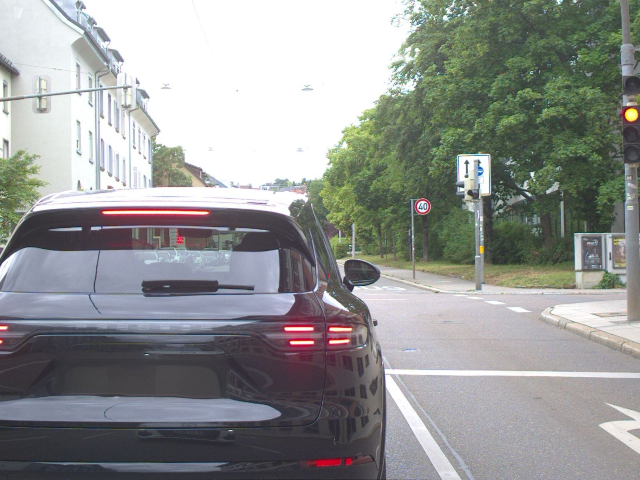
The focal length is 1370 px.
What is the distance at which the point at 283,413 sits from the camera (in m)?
5.32

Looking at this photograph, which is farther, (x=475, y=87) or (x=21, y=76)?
(x=21, y=76)

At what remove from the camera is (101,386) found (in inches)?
210

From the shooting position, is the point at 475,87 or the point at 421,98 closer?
the point at 475,87

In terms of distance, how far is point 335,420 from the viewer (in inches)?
212

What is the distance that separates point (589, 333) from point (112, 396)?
47.5ft

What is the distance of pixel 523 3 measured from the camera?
4299 centimetres

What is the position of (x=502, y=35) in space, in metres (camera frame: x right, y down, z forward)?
(5.87, -6.53, 44.08)

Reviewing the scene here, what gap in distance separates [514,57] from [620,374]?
107 ft

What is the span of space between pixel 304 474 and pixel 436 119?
161 feet

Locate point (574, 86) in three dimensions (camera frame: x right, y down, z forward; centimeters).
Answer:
(756, -455, 4083)

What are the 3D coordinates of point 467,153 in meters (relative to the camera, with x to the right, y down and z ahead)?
(4.71, -2.76, 43.90)

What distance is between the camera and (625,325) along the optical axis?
756 inches

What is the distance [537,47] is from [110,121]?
39.9 metres

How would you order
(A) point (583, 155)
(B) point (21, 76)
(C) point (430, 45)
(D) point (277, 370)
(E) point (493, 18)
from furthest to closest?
1. (B) point (21, 76)
2. (C) point (430, 45)
3. (E) point (493, 18)
4. (A) point (583, 155)
5. (D) point (277, 370)

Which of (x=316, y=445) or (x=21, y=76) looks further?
(x=21, y=76)

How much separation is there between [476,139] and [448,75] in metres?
3.72

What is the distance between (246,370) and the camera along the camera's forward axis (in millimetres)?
5303

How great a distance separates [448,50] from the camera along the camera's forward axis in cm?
5135

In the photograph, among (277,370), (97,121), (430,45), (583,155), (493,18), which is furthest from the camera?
(97,121)

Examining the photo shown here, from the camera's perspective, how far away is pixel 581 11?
43651 millimetres

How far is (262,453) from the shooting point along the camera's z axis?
533cm

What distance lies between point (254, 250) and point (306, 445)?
31.8 inches
